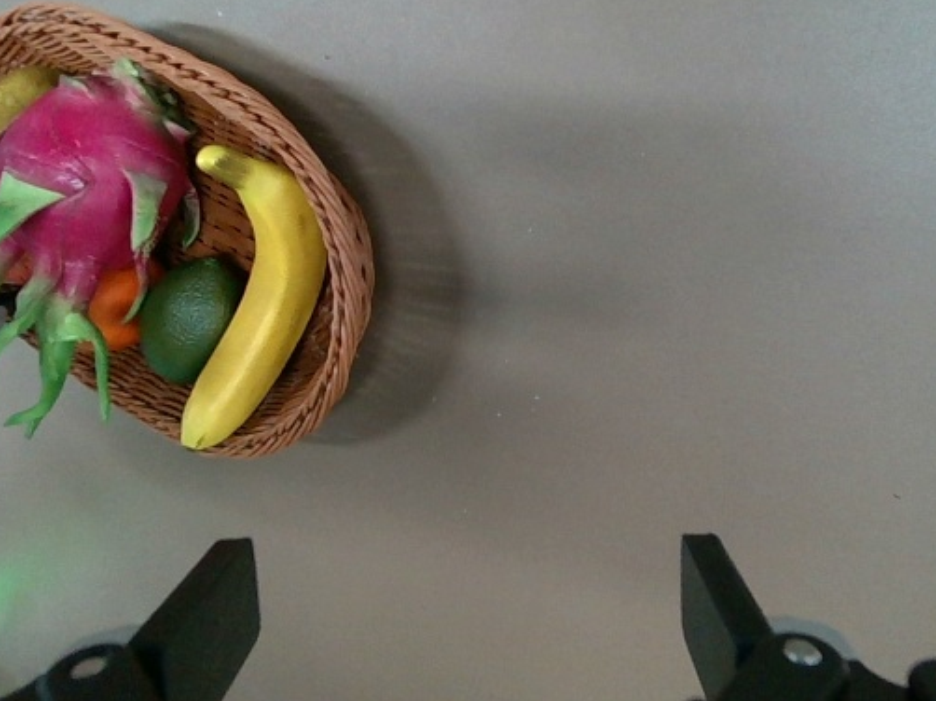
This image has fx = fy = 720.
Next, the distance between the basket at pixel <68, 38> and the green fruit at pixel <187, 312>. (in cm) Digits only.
18.2

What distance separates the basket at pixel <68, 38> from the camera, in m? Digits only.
0.437

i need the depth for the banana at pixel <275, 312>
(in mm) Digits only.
431

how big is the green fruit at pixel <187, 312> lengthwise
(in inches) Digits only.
3.2

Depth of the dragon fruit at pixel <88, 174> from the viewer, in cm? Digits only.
40.8

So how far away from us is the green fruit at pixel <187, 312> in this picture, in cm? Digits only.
44.5

